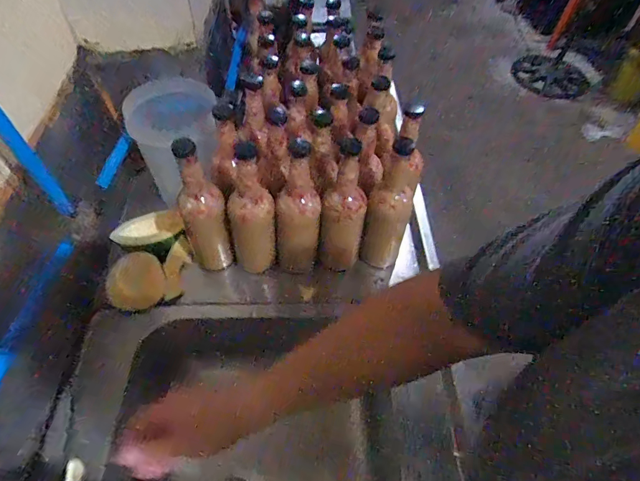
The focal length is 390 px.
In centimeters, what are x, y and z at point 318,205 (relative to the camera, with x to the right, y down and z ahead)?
(-0.3, -5.8, 66.3)

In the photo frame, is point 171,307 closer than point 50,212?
No

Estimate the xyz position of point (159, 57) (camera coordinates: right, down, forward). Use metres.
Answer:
(-0.294, -0.336, 0.719)

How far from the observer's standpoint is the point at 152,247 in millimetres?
722

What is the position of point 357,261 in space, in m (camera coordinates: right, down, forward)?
(0.072, 0.041, 0.766)

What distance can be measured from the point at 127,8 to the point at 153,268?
1.537 feet

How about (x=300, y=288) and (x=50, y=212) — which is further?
(x=300, y=288)

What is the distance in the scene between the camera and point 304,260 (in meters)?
0.744

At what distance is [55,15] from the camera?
2.209ft

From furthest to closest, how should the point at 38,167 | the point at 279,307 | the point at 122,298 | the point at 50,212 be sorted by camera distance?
the point at 279,307 → the point at 122,298 → the point at 50,212 → the point at 38,167

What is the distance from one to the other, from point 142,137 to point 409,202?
0.520 m

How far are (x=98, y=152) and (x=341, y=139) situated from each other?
45.1 cm

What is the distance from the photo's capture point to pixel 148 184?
0.769 metres

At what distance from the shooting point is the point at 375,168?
0.712m

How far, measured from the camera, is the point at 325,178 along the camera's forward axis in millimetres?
655

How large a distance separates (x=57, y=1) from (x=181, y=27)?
0.197 meters

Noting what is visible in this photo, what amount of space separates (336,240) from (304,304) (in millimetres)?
148

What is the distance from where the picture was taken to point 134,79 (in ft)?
2.398

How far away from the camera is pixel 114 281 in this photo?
2.198ft

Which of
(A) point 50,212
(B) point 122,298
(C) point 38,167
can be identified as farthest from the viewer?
(B) point 122,298

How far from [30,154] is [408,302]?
0.665 metres

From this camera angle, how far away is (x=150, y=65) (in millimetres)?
719

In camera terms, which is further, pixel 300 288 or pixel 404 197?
pixel 300 288
